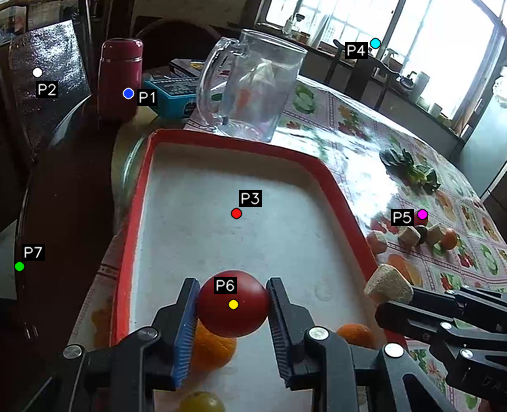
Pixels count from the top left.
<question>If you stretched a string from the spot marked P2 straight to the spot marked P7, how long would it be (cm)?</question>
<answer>44.1</answer>
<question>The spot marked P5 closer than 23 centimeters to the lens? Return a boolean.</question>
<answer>false</answer>
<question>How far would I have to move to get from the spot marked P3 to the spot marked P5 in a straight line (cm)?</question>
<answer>29.1</answer>
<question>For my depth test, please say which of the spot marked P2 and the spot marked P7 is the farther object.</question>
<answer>spot marked P2</answer>
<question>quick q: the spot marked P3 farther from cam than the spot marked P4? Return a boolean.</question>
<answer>false</answer>
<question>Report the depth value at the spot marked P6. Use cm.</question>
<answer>10.0</answer>
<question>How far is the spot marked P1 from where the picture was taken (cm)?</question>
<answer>32.8</answer>
